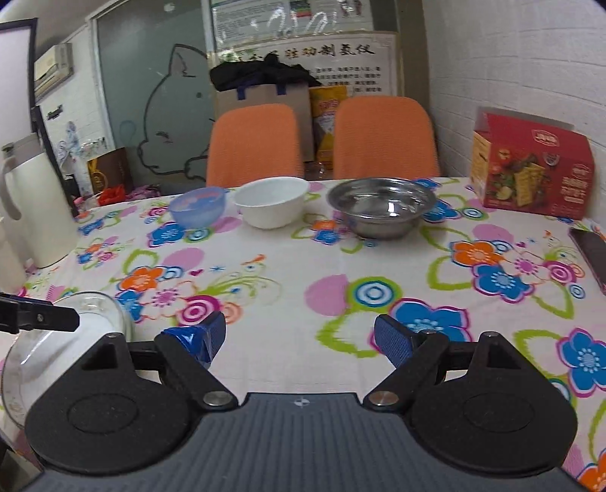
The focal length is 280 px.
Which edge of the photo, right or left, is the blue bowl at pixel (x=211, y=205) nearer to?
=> Left.
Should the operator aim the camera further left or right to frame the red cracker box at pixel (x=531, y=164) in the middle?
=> Right.
